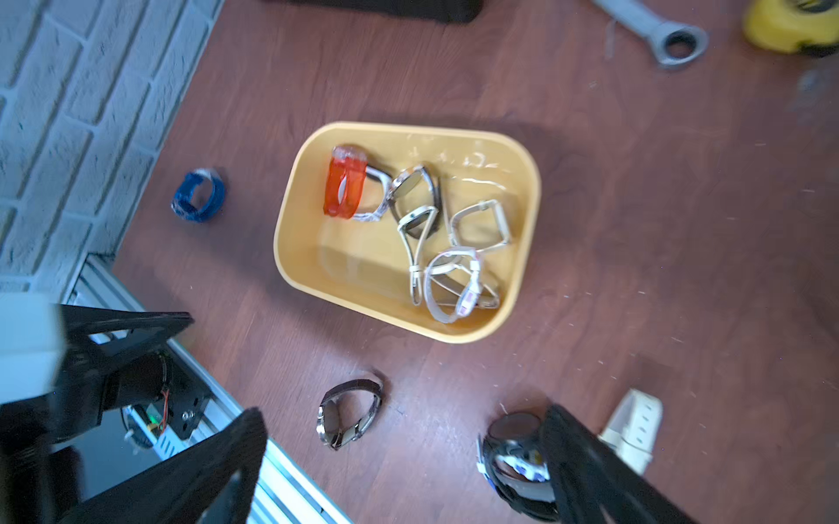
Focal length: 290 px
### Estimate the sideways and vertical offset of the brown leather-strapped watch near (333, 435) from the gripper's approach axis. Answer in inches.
left: 3.1, then down: 7.9

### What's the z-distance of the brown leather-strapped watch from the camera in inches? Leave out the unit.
12.0

